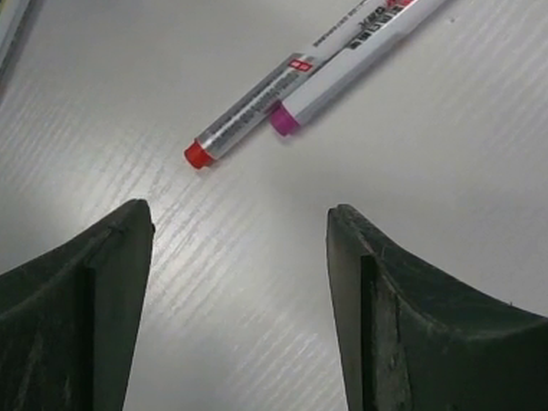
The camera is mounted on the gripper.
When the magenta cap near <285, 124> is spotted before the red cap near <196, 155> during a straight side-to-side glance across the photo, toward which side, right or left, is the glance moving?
left
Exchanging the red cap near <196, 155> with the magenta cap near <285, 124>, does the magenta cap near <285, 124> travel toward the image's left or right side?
left
